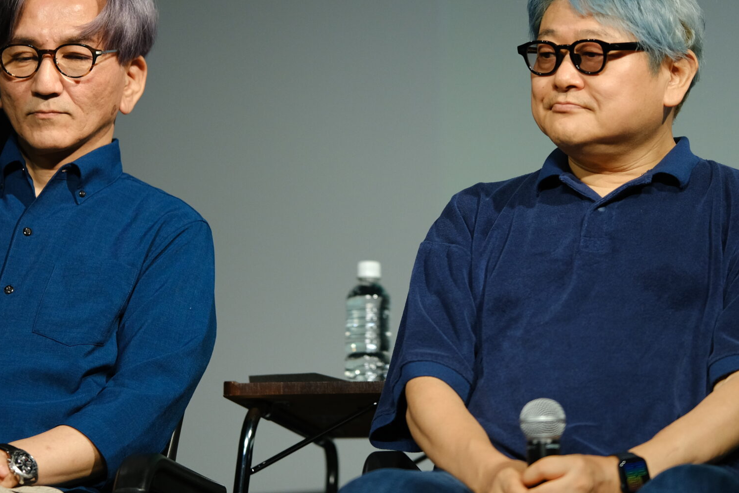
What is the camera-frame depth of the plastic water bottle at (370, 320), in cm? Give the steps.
Edge pixels: (370, 260), (366, 381)
Real size across the line of sight ≈ 35.9 cm
Size in the image = √((370 - 366)² + (381 - 260)²) = 121 px
Focal length ≈ 2380 px
Depth = focal length · real size / size in the image = 2380 · 35.9 / 121 = 706.1 cm
